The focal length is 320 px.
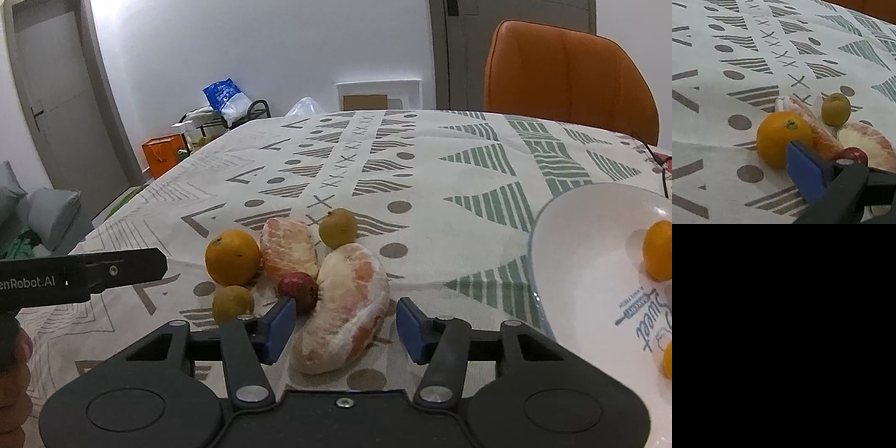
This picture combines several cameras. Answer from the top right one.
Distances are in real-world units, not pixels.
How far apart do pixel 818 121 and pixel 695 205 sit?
11.8cm

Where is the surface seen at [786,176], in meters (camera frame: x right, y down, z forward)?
(0.003, 0.044, 0.219)

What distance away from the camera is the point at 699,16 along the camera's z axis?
34.1 cm

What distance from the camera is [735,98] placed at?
0.827 ft

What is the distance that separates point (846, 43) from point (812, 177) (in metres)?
0.336

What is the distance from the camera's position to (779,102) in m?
0.263

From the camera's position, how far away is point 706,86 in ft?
0.809

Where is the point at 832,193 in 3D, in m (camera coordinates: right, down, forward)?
(0.014, 0.023, 0.088)

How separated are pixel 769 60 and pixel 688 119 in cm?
12.2

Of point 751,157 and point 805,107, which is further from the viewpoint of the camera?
point 805,107

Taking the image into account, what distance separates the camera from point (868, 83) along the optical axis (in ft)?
1.194

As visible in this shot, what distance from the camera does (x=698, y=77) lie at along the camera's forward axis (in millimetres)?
250

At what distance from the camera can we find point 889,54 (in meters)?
0.459

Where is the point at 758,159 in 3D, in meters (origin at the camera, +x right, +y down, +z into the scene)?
(-0.017, 0.033, 0.221)

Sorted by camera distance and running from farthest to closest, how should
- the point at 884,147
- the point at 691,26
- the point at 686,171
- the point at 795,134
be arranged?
the point at 691,26 > the point at 884,147 > the point at 795,134 > the point at 686,171

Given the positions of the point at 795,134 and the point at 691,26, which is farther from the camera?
the point at 691,26

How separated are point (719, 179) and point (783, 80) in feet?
0.407

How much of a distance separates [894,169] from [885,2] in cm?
75.8

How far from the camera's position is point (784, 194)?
0.679 ft

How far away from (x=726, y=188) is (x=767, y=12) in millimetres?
284

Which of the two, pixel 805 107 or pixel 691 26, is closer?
pixel 805 107

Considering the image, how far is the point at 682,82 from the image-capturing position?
0.238 meters

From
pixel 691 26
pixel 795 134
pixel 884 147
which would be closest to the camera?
pixel 795 134
